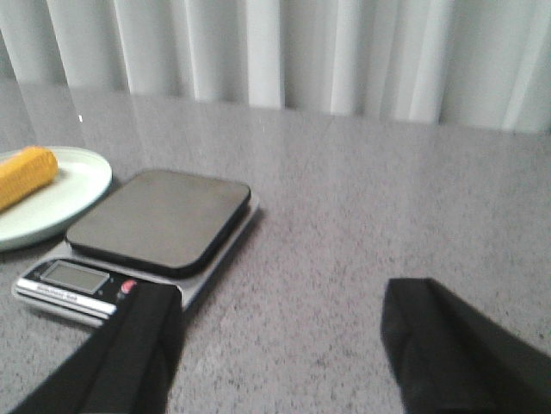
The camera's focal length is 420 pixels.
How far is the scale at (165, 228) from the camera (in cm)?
40.7
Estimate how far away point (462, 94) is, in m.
0.669
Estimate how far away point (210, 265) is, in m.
0.364
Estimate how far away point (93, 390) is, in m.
0.070
